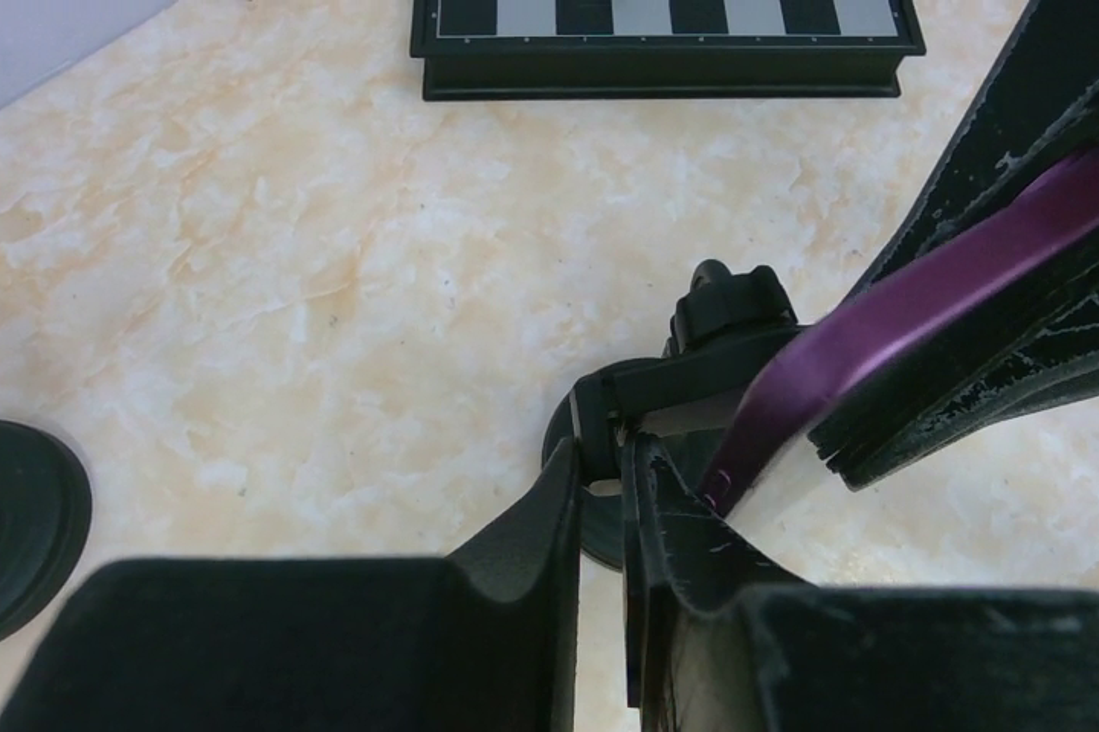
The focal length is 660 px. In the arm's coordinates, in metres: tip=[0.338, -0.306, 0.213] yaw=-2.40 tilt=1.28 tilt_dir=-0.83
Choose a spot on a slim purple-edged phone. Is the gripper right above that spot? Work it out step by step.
Slim purple-edged phone: pixel (1092, 189)
Where the gripper would land: (610, 451)
Error right in the picture ≈ 0.054 m
Error up in the picture ≈ 0.007 m
Picture right, in the arm's axes = (cos(yaw), sin(yaw)) = (cos(-2.40), sin(-2.40)) = (-0.737, -0.675)
Picture up, in the arm's axes = (-sin(yaw), cos(yaw)) = (0.675, -0.737)
Move = error right × picture right + error up × picture up = 0.054 × (-0.737, -0.675) + 0.007 × (0.675, -0.737) = (-0.035, -0.042) m
New position = tip + move = (0.338, -0.306) + (-0.035, -0.042) = (0.303, -0.348) m
Length of the move = √((-0.035)² + (-0.042)²) = 0.055 m
Lined up (within 0.02 m)? 0.055 ≥ 0.02, so no
